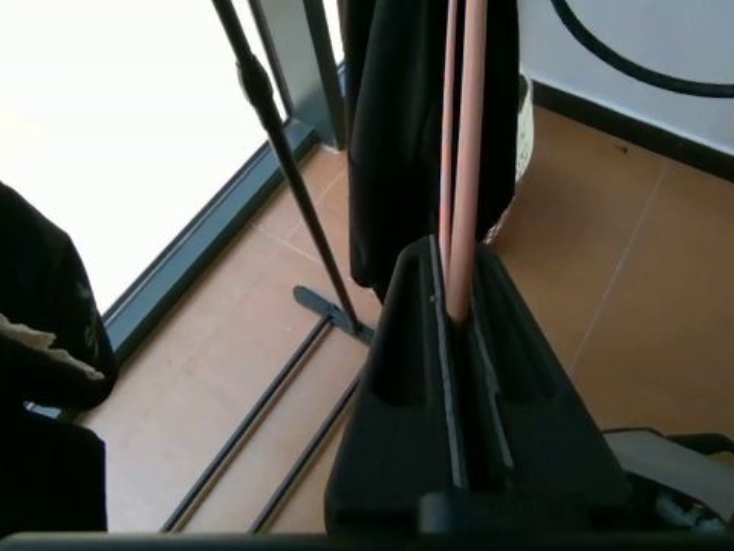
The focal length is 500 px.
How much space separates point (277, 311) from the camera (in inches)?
54.14

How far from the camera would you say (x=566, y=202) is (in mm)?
1398

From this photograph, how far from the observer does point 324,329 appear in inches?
52.36

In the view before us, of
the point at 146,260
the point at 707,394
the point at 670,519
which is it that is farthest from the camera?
the point at 146,260

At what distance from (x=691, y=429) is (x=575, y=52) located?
1031 mm

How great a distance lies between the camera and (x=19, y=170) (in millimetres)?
1167

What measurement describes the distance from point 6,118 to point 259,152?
25.83 inches

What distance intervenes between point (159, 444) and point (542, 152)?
1329mm

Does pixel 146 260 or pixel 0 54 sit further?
pixel 146 260

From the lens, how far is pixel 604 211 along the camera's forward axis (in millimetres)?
1365

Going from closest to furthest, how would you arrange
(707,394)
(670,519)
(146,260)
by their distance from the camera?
1. (670,519)
2. (707,394)
3. (146,260)

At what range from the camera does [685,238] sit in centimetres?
129.3

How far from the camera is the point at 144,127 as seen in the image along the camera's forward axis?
1.313m

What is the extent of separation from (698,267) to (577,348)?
16.25 inches

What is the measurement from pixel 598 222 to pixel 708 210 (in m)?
0.313

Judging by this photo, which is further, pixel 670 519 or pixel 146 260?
pixel 146 260

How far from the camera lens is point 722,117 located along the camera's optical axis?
4.052ft

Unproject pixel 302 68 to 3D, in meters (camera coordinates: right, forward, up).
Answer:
(-0.171, 1.352, 0.555)

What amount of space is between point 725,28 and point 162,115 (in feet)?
4.530

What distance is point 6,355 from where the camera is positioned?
404mm

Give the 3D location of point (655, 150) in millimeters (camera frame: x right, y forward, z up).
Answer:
(864, 1421, 375)

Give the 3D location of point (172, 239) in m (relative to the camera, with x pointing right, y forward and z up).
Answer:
(-0.565, 1.508, 0.105)

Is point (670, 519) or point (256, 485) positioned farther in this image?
point (256, 485)
